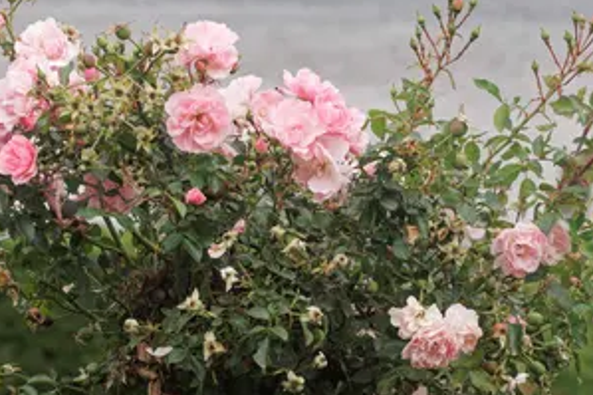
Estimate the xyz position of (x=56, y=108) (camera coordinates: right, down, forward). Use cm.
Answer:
(-33, -12, 235)

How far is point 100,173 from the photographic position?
2329mm

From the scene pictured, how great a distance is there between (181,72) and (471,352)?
1.86ft

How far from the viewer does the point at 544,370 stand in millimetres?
2546

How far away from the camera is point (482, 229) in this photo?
2469 millimetres

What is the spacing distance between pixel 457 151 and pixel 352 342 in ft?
1.09

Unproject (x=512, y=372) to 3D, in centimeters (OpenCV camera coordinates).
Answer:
(32, 25, 251)

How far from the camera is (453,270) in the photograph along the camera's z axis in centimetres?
244

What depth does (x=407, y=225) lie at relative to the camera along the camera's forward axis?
7.95 ft

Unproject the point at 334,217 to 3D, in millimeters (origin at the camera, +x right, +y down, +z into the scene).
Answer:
(53, 28, 2440)

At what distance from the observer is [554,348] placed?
2550 mm

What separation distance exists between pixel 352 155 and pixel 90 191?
37 centimetres

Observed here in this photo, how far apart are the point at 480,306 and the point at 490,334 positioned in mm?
52

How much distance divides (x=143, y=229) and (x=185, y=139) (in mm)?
155

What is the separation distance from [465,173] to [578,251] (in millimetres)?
202

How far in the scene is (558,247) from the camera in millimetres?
2538

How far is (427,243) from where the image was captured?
244 cm

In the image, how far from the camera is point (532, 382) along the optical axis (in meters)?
2.54
